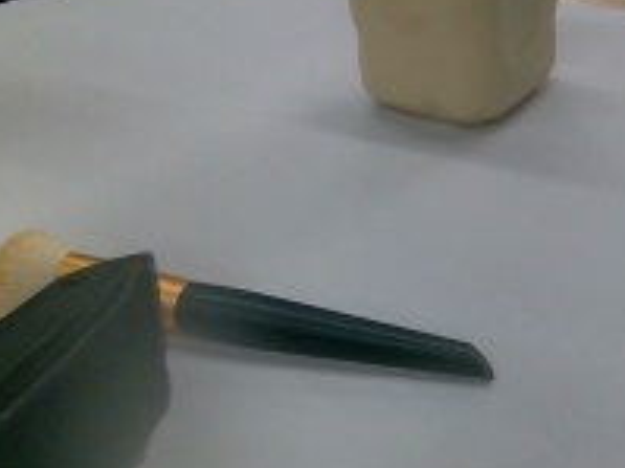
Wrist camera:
From where the picture was taken, the point at <422, 70> is about 30.8 cm away.
The depth of the point at <208, 1> minus the depth of the point at <98, 384> comes out to 46.7 cm.
The straight-line distance between the point at <208, 1> and the point at <347, 14> is 12.7 cm.
